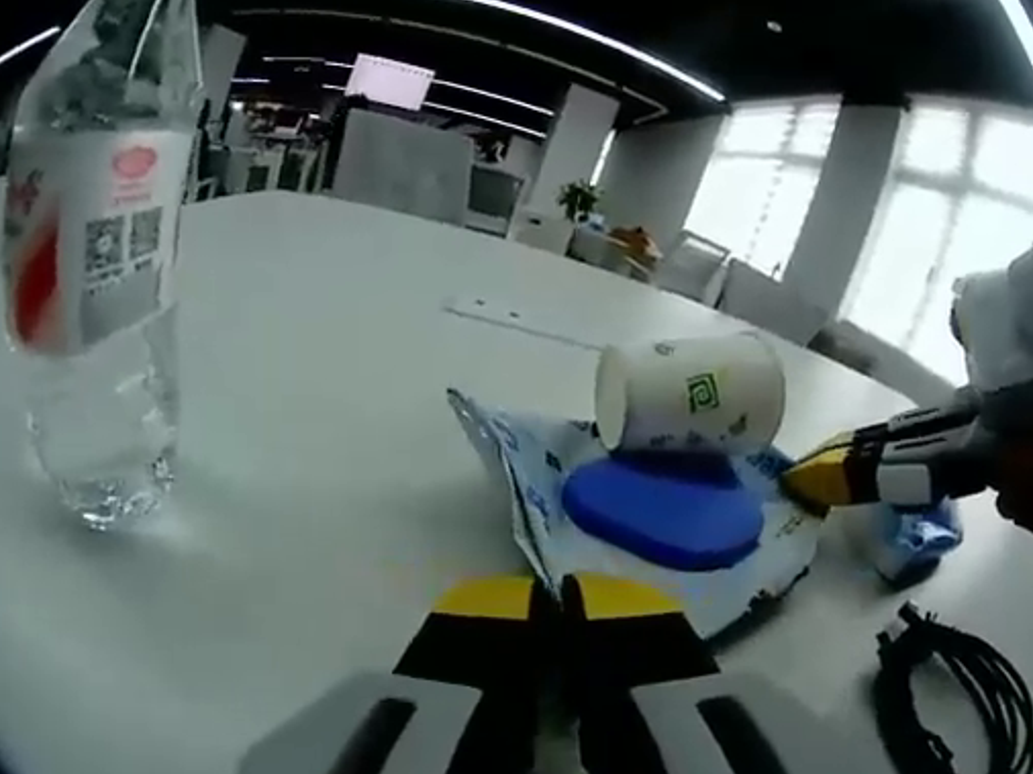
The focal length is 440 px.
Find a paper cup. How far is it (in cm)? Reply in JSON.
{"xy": [670, 395], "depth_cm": 19.3}
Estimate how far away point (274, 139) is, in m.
2.624
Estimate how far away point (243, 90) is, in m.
3.041
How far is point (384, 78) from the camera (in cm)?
243.3
